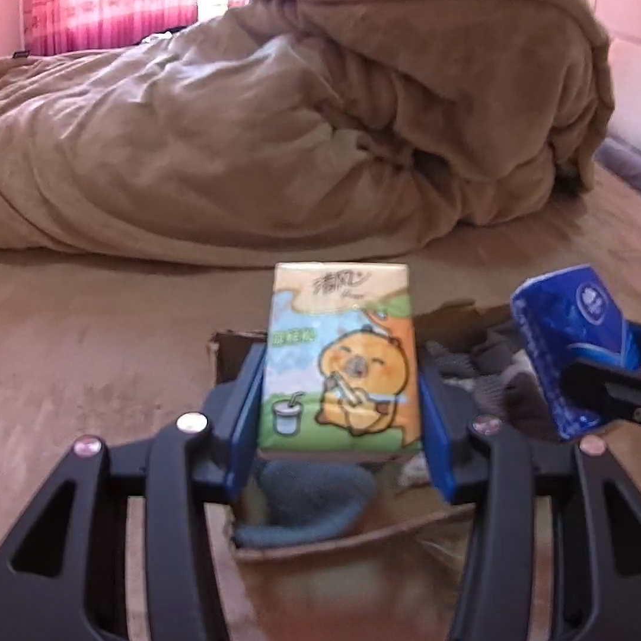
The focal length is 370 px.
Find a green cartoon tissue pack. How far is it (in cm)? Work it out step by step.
Position in the image: (340, 376)
Endpoints: (265, 360), (415, 362)
Span in pixels = √((415 − 265)² + (362 − 360)²) = 150 px
Actual span ≈ 4.3 cm
Distance from the camera = focal length × actual span / span in pixels = 370 × 4.3 / 150 = 10.6 cm
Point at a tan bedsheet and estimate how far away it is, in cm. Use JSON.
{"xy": [354, 114], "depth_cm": 37.7}
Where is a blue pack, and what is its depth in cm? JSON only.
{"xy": [564, 312], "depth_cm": 12.8}
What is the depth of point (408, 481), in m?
0.19
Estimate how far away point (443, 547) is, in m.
0.14
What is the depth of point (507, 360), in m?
0.23
